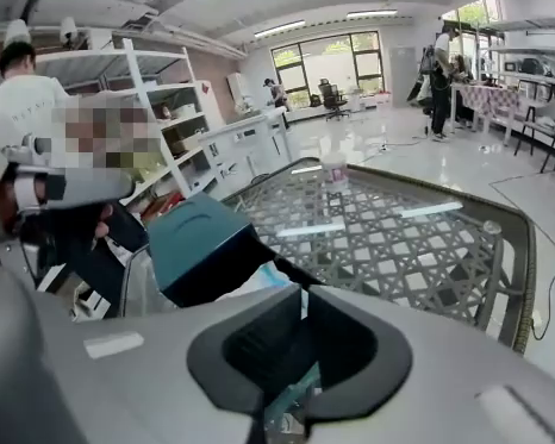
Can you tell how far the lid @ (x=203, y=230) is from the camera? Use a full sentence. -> The camera's distance to the lid @ (x=203, y=230) comes out to 29 cm.
